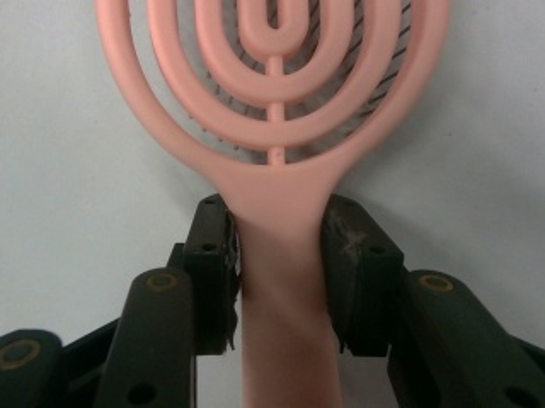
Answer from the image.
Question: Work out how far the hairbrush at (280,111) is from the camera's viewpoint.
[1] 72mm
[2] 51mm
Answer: 1

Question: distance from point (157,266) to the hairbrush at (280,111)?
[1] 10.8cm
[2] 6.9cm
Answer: 2

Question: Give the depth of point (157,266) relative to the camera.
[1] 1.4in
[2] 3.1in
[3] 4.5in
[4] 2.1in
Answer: 3

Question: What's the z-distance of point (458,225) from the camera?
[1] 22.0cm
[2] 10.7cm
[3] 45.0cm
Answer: 2

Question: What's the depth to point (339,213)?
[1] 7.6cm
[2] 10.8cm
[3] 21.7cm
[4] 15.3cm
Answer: 1

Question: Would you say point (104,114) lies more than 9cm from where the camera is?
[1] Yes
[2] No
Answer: 1

